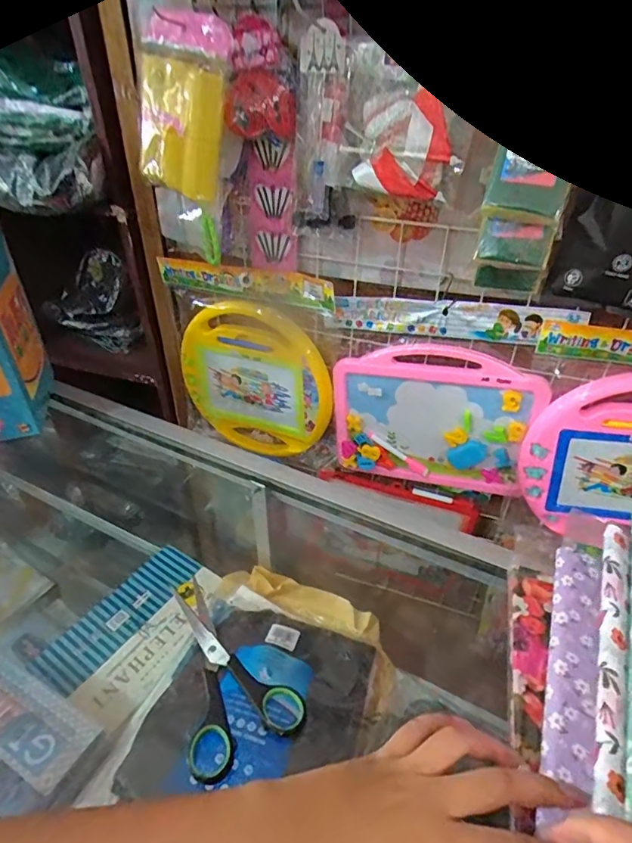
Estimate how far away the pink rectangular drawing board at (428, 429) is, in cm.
75.4
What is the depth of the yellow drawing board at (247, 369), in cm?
83.7
